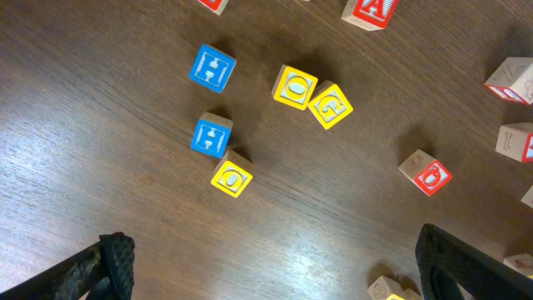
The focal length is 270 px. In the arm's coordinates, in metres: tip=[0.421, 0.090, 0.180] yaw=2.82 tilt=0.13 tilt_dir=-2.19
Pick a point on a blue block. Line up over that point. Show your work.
Blue block: at (211, 133)
Spot straight below the gripper: (259, 123)
Gap right in the image ≈ -0.043 m
Gap up in the image ≈ -0.003 m
Image right, in the arm's axes = (cos(yaw), sin(yaw)) = (cos(2.82), sin(2.82)) = (-0.949, 0.316)
Image up, in the arm's axes = (-sin(yaw), cos(yaw)) = (-0.316, -0.949)
Move = gap right · image right + gap up · image up = -0.043 · (-0.949, 0.316) + (-0.003) · (-0.316, -0.949) = (0.042, -0.011) m
Goal = tip + move = (0.421, 0.090) + (0.042, -0.011) = (0.463, 0.079) m
Distance to move = √(0.042² + (-0.011)²) = 0.043 m
Lined up to begin with (within 0.02 m)? 0.043 ≥ 0.02, so no
